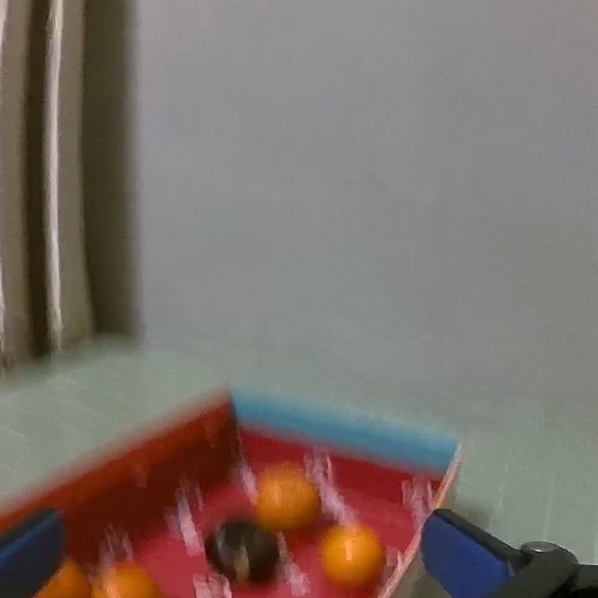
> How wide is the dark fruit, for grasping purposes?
Roughly 4.0 centimeters
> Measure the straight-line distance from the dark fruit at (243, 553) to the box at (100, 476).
Roughly 8.7 centimeters
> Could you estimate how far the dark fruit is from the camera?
Roughly 26.6 centimeters
